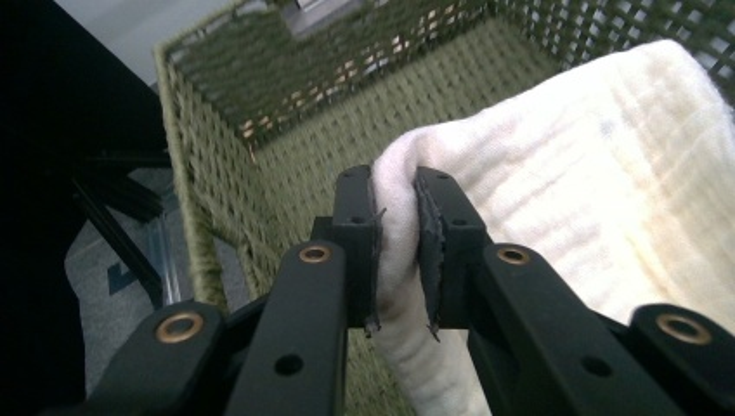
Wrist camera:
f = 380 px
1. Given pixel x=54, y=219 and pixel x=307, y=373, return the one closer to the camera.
Pixel x=307, y=373
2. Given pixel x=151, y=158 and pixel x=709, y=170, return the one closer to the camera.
Pixel x=709, y=170
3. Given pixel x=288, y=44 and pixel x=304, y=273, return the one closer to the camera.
Pixel x=304, y=273
